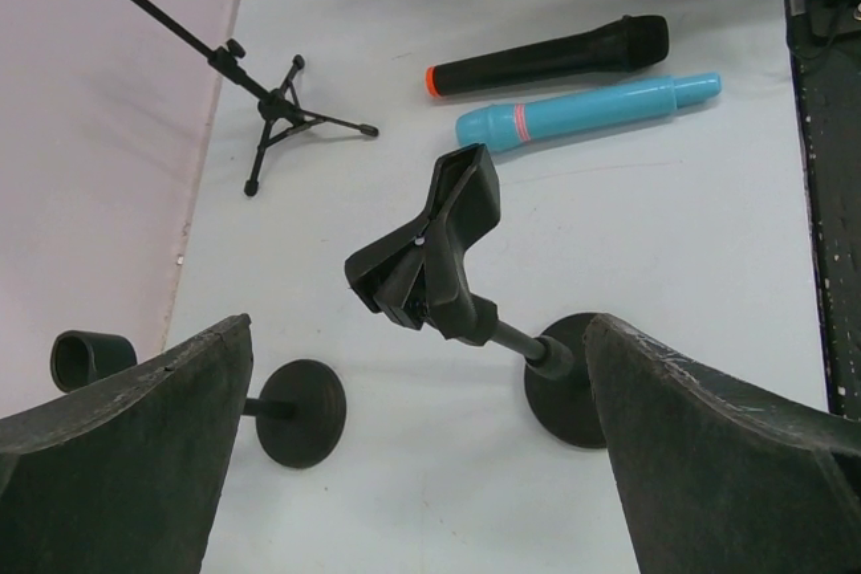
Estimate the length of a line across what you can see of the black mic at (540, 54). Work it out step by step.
Real size ≈ 24.0 cm
Endpoints: (427, 70), (668, 38)
Size in pixels = √((668 − 427)² + (70 − 38)²) = 243 px
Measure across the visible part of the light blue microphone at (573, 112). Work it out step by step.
Real size ≈ 23.4 cm
Endpoints: (458, 136), (721, 83)
Size in pixels = √((721 − 458)² + (136 − 83)²) = 268 px
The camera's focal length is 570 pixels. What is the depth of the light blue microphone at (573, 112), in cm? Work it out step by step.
Depth = focal length × real size / size in pixels = 570 × 23.4 / 268 = 49.8 cm
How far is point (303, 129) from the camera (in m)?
0.710
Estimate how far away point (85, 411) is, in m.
0.085
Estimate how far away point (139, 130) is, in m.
0.759
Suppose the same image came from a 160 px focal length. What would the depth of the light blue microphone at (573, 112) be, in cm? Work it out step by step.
Depth = focal length × real size / size in pixels = 160 × 23.4 / 268 = 14.0 cm
